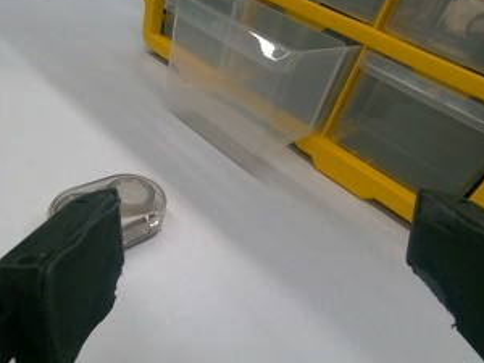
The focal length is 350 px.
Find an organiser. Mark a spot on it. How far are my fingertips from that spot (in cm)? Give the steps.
Where the fingertips would meet: at (264, 202), depth ≈ 11.2 cm
Organiser: at (397, 173), depth ≈ 27.9 cm
Ahead = object depth - fingertip depth = 27.9 - 11.2 = 16.7 cm
Right of the fingertips ≈ 12.0 cm
Down from the fingertips ≈ -1.3 cm
Distance = √(ahead² + right² + down²) = √(16.7² + 12.0² + (-1.3)²) = 20.6 cm
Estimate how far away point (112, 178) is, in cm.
20.8
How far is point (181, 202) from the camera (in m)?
0.230
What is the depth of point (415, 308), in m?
0.212
